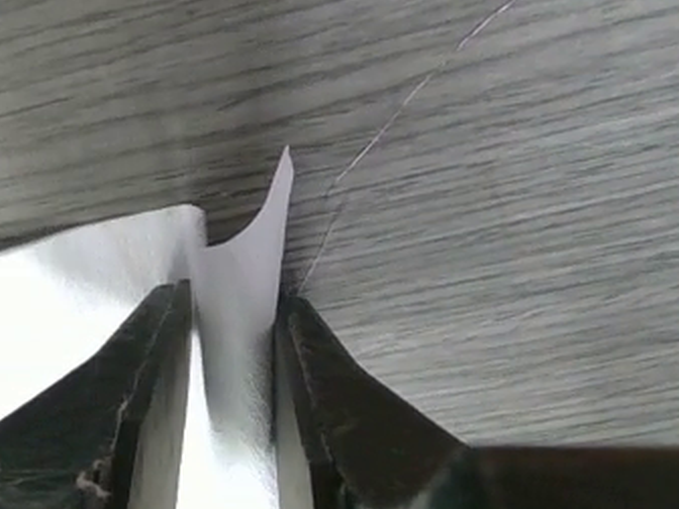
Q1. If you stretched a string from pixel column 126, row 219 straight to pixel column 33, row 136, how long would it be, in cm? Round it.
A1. 2 cm

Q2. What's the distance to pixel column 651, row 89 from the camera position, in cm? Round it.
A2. Approximately 13 cm.

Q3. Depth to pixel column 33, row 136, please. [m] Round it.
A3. Somewhere near 0.13 m.

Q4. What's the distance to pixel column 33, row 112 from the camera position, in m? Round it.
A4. 0.13 m from the camera.

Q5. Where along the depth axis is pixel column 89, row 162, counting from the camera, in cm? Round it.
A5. Pixel column 89, row 162 sits about 13 cm away.

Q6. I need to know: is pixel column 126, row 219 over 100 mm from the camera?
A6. yes

